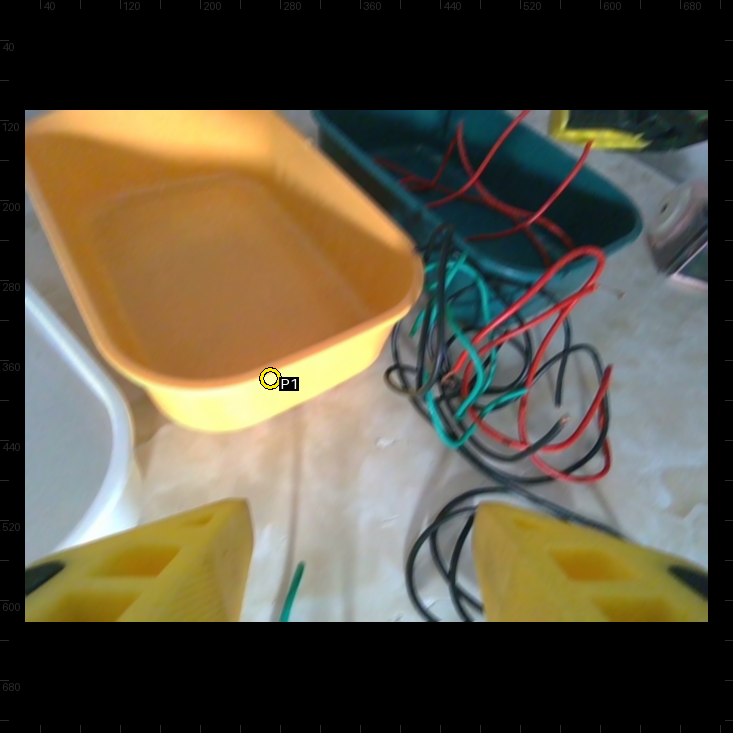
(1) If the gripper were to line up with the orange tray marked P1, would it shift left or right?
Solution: left
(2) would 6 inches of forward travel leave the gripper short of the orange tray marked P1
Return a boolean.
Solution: False
